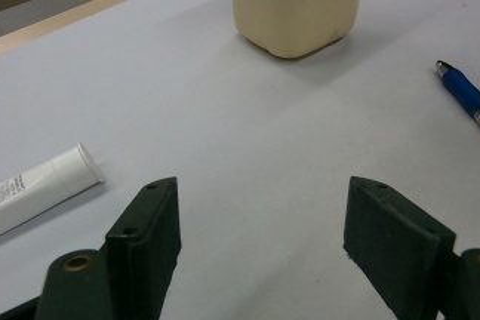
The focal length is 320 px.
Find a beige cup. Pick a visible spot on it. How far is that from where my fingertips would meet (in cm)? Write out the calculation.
Where the fingertips would meet: at (264, 199), depth ≈ 11.4 cm
Beige cup: at (291, 25), depth ≈ 22.9 cm
Ahead = object depth - fingertip depth = 22.9 - 11.4 = 11.5 cm
Right of the fingertips ≈ 2.9 cm
Down from the fingertips ≈ -11.6 cm
Distance = √(ahead² + right² + down²) = √(11.5² + 2.9² + (-11.6)²) = 16.6 cm
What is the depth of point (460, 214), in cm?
16.3
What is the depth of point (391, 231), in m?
0.079
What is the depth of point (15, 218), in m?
0.177
